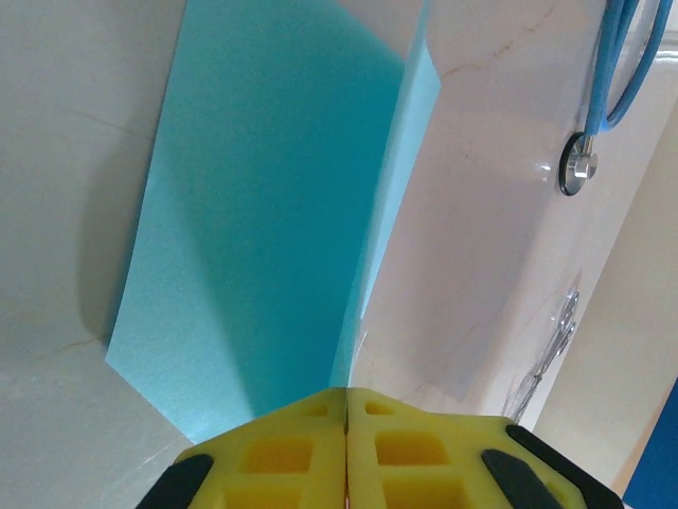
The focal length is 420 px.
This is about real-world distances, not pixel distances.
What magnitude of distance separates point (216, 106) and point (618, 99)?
378 millimetres

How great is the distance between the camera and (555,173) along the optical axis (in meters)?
0.293

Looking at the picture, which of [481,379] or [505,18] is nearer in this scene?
[505,18]

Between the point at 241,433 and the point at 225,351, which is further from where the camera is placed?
the point at 225,351

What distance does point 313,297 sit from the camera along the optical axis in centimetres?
14.4

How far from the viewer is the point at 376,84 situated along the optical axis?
5.24 inches

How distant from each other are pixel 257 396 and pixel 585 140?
284mm

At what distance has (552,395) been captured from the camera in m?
0.639

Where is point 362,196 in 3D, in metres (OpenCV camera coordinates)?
(0.008, -0.020, 0.145)

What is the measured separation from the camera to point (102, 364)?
0.097m

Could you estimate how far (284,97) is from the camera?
108 millimetres

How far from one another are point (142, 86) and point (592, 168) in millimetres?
309

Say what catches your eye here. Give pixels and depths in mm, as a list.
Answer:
- paper (266, 212): 117 mm

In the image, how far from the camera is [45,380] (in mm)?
89

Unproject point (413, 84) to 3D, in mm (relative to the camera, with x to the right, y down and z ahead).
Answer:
(26, -59, 144)

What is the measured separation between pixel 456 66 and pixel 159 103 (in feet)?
0.390

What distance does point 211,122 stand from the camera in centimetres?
9.6
